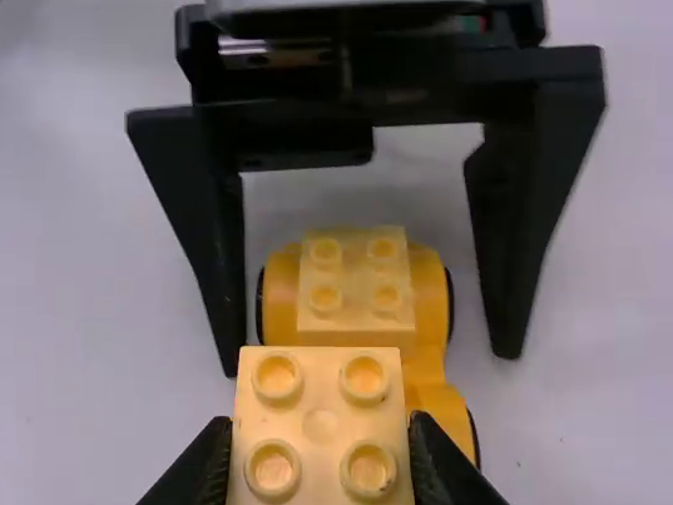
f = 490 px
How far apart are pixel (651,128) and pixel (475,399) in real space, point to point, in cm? 17.4 centimetres
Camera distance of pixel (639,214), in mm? 207 millimetres
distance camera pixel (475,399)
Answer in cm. 15.7 centimetres
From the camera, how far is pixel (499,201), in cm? 15.2 centimetres
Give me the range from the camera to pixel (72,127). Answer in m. 0.252 metres
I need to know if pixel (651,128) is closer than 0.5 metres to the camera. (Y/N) Y
